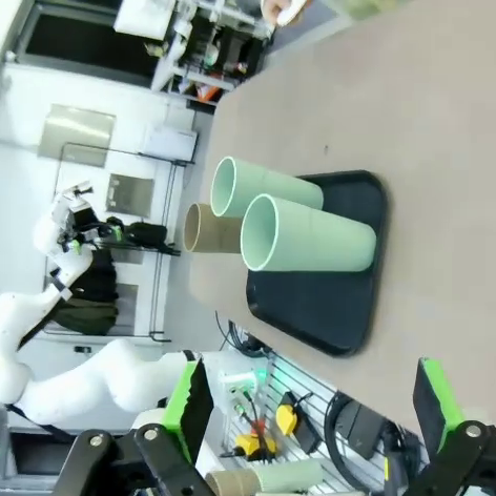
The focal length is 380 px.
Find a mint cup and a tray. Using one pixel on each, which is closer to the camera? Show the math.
Mint cup: at (307, 240), depth ~ 41.2 cm
Tray: at (326, 305), depth ~ 56.4 cm
Comparison: 41.2 < 56.4
Closer to the camera: mint cup
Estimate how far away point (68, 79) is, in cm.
321.9
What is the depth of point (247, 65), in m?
2.714
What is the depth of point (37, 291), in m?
3.399
